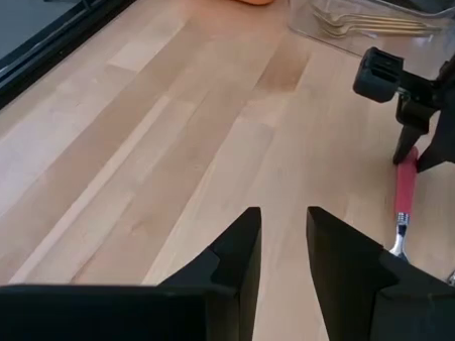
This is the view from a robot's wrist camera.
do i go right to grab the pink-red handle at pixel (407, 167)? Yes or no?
yes
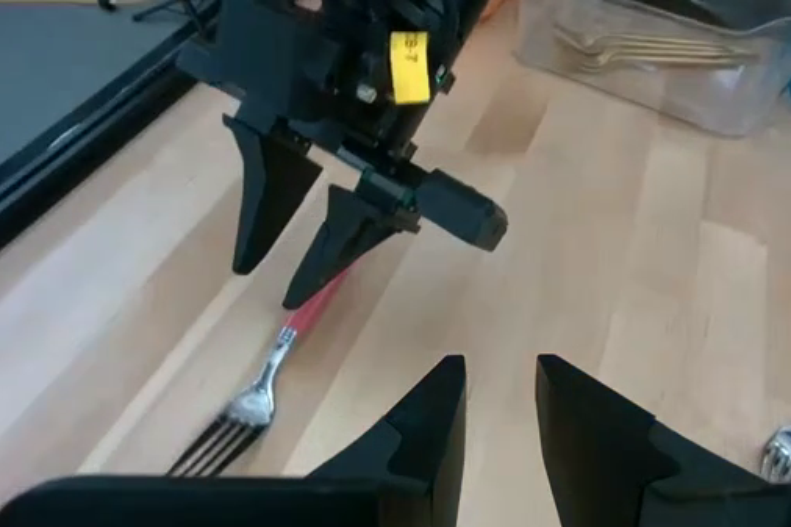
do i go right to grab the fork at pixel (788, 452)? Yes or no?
yes
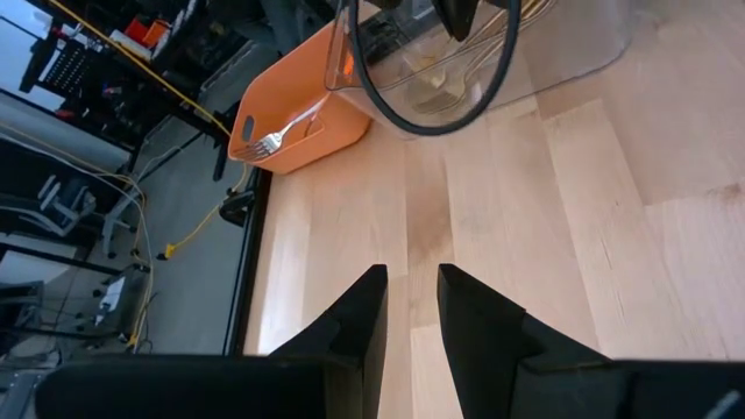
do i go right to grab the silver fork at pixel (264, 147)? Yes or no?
no
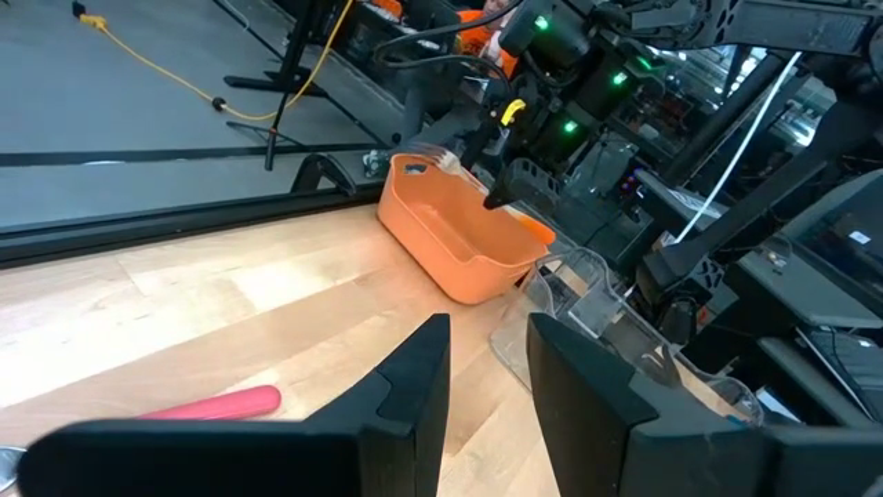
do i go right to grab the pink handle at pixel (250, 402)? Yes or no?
no
